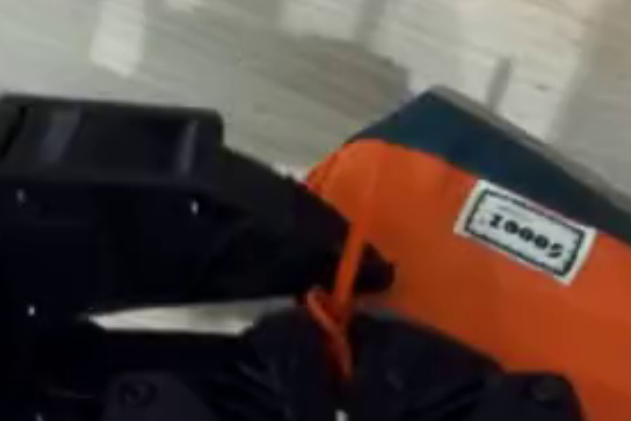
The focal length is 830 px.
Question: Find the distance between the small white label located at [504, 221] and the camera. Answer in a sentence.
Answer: In this image, the depth of the small white label located at [504, 221] is roughly 0.242 meters.

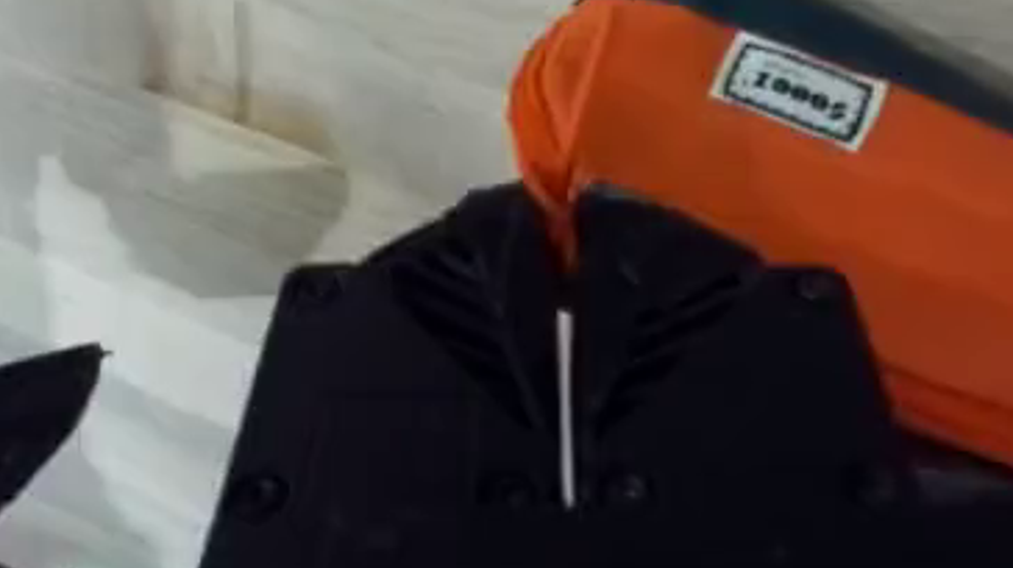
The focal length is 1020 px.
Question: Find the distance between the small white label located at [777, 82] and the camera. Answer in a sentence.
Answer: In this image, the depth of the small white label located at [777, 82] is roughly 0.236 meters.

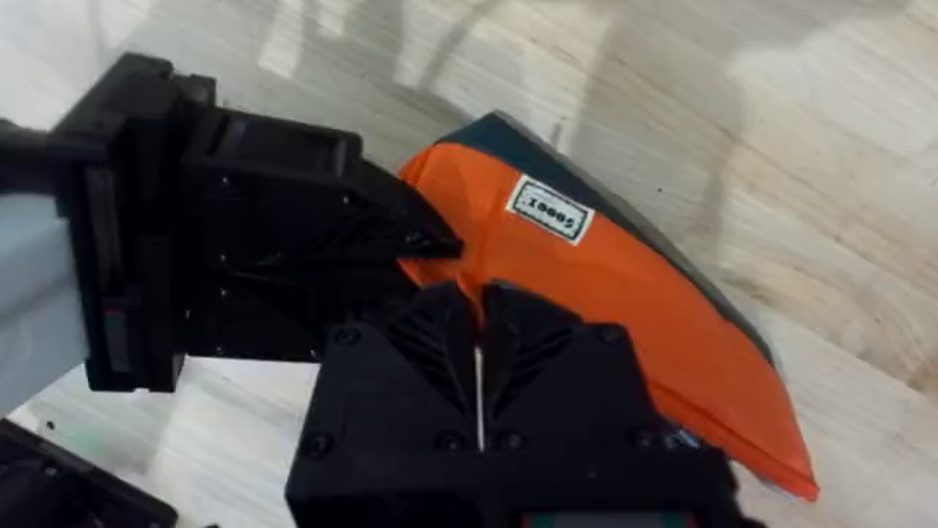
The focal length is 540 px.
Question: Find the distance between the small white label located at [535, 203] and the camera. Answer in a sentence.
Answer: In this image, the depth of the small white label located at [535, 203] is roughly 0.241 meters.

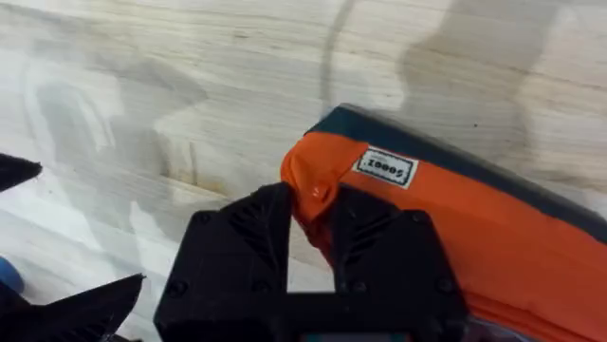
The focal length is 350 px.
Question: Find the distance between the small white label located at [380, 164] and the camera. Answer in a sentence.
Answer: In this image, the depth of the small white label located at [380, 164] is roughly 0.221 meters.

